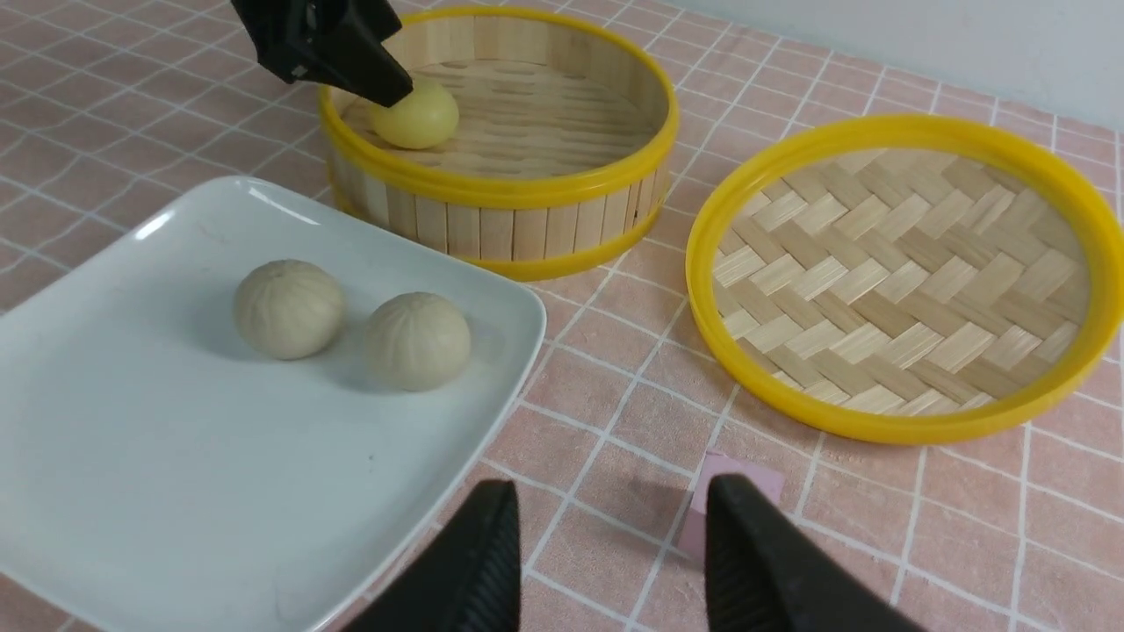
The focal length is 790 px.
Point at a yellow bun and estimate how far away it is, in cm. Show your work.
Pixel: (415, 125)
Opposite edges: (383, 139), (451, 95)
Size in pixels = sqrt((451 - 383)**2 + (139 - 95)**2) = 81 px
Physical size ~ 5.0 cm
Depth = focal length * physical size / size in pixels = 790 * 5.0 / 81 = 48.8 cm
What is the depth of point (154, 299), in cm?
42.6
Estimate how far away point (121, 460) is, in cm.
35.7
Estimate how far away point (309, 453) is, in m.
0.368
